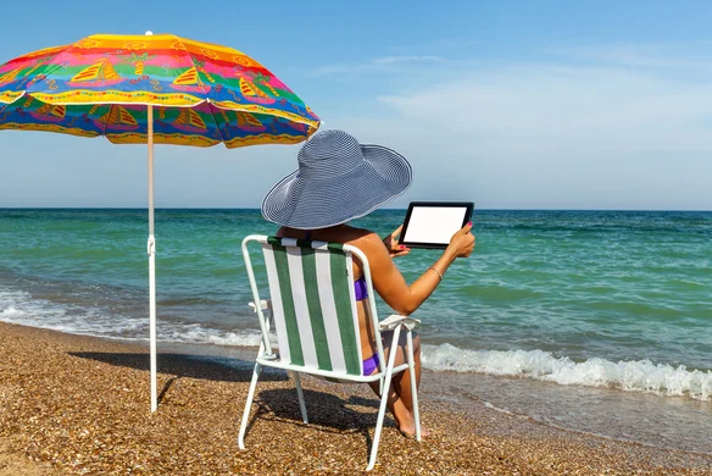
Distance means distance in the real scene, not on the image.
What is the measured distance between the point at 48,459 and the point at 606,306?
8.65 metres

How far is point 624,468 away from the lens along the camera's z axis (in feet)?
12.2

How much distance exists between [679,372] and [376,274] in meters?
4.40

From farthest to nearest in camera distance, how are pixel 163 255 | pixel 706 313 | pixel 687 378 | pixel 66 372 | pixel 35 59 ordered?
1. pixel 163 255
2. pixel 706 313
3. pixel 687 378
4. pixel 66 372
5. pixel 35 59

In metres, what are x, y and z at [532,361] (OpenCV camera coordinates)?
(1.80, 1.26, 6.61)

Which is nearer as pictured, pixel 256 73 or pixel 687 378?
pixel 256 73

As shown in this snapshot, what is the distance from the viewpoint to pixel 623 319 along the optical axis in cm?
901

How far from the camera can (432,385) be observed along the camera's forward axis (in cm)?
588

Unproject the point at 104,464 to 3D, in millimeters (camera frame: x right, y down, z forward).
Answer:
(-1138, 1022, 2932)

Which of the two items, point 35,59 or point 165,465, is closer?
point 165,465

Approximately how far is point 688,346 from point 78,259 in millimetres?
14816

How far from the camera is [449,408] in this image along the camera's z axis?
5.13 m

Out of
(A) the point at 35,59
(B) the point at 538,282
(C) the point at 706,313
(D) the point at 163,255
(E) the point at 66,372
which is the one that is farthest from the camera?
(D) the point at 163,255

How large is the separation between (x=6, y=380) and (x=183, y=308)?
5558 millimetres

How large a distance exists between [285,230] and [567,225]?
38789mm

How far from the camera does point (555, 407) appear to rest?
5343mm

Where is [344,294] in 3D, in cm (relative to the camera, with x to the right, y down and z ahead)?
(-5, 27, 306)

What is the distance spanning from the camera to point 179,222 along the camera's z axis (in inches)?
1858

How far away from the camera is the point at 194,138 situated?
17.3 ft

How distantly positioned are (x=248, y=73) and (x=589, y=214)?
71.1m

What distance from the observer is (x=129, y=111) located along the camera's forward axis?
16.9 feet

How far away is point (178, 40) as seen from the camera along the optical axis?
3.74m

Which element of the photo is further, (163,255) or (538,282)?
(163,255)
